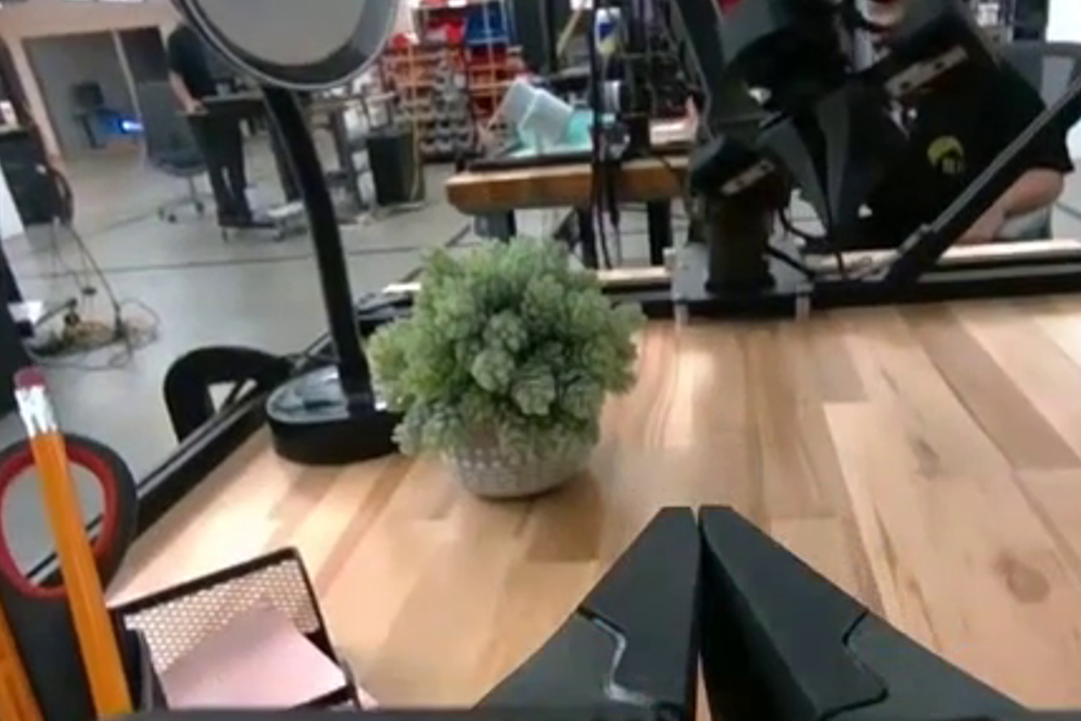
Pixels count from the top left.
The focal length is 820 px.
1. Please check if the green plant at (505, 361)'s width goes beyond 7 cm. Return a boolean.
true
